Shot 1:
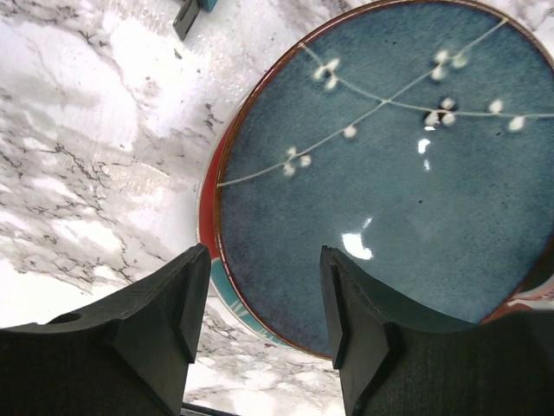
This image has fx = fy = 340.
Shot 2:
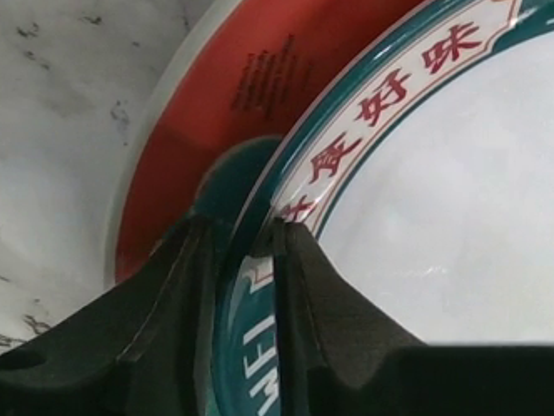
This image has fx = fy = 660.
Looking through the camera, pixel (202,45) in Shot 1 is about 19.8 cm away.
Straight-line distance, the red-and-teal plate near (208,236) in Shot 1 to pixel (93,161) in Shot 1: 8.9 cm.
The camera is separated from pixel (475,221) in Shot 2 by 18.4 cm.
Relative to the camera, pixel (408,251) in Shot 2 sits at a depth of 18.4 cm.
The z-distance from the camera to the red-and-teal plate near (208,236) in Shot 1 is 19.2 cm.
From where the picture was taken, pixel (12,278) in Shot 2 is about 17.2 cm away.
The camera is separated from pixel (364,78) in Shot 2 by 13.2 cm.
